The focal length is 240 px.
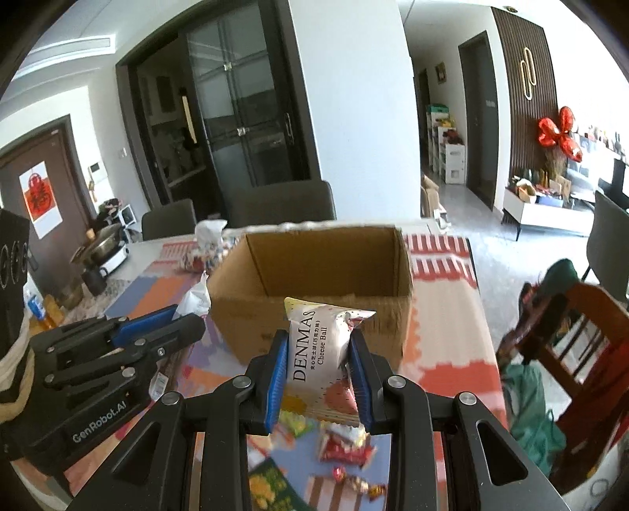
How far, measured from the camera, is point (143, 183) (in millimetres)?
1575

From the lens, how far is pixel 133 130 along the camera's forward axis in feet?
4.305

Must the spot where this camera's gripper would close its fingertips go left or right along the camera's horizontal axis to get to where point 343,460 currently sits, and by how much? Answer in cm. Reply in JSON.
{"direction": "right", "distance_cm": 2.6}

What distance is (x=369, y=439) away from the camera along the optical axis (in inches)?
8.90

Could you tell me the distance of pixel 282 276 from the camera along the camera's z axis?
0.394 metres

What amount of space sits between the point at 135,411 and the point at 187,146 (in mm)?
3546

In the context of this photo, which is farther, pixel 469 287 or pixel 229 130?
pixel 229 130

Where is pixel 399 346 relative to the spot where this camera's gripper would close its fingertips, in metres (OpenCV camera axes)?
(0.083, 0.042, 0.104)

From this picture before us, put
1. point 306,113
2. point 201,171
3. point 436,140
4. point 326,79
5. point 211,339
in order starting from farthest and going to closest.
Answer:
point 436,140, point 201,171, point 306,113, point 326,79, point 211,339

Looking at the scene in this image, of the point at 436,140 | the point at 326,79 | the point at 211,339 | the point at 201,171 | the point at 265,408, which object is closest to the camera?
the point at 265,408

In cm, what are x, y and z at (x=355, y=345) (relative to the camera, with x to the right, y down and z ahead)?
(1.6, 3.2, 9.9)

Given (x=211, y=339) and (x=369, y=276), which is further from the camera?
(x=211, y=339)

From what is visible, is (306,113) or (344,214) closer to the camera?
(306,113)

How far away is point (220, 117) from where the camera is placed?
51.34 inches

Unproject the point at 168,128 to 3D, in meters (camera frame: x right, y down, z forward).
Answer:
(-1.833, -1.731, 2.157)

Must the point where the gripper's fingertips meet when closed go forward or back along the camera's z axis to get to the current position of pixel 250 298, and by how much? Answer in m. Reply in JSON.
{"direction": "forward", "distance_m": 0.105}

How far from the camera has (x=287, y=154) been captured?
141.9 centimetres

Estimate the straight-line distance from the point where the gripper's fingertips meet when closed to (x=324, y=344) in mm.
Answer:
28

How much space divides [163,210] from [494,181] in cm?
297.9

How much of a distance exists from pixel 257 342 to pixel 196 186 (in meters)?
2.588

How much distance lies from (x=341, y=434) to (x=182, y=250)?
0.723 m

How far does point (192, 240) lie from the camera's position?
76.3cm

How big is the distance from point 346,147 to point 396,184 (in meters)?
0.364

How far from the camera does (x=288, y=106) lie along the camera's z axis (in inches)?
47.44

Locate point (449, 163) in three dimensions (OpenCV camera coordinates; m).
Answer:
(1.839, -1.507, 2.804)

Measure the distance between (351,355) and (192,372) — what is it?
1.146 ft

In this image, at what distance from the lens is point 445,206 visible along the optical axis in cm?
238.3
